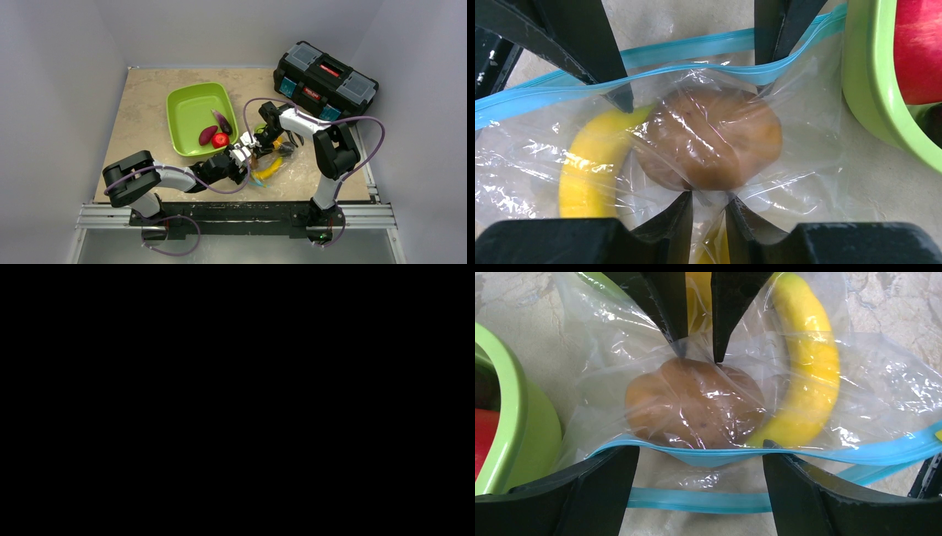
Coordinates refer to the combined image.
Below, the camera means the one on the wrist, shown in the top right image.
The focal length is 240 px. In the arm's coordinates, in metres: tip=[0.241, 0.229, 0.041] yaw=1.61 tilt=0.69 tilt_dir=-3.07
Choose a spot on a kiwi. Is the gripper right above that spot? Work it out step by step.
Kiwi: at (712, 142)
Where the gripper would land: (708, 193)
Offset right in the image ≈ 0.001 m
Offset up in the image ≈ 0.032 m
Image right, in the arm's axes = (cos(yaw), sin(yaw)) = (cos(1.61), sin(1.61)) = (-0.039, 0.999)
Image up, in the arm's axes = (-sin(yaw), cos(yaw)) = (-0.999, -0.039)
Move = offset right × image right + offset up × image up = 0.001 × (-0.039, 0.999) + 0.032 × (-0.999, -0.039) = (-0.032, 0.000) m
Target = tip + move = (0.241, 0.229) + (-0.032, 0.000) = (0.209, 0.229) m
Distance to move = √((-0.032)² + 0.000²) = 0.032 m
Lined up (within 0.02 m)? 0.032 ≥ 0.02, so no
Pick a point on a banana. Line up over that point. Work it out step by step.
Banana: at (588, 176)
Where the gripper would land: (708, 193)
Offset right in the image ≈ -0.086 m
Offset up in the image ≈ 0.005 m
Image right, in the arm's axes = (cos(yaw), sin(yaw)) = (cos(1.61), sin(1.61)) = (-0.039, 0.999)
Image up, in the arm's axes = (-sin(yaw), cos(yaw)) = (-0.999, -0.039)
Move = offset right × image right + offset up × image up = -0.086 × (-0.039, 0.999) + 0.005 × (-0.999, -0.039) = (-0.002, -0.086) m
Target = tip + move = (0.241, 0.229) + (-0.002, -0.086) = (0.239, 0.143) m
Distance to move = √((-0.002)² + (-0.086)²) = 0.086 m
Lined up before the move (within 0.02 m)? 0.086 ≥ 0.02, so no
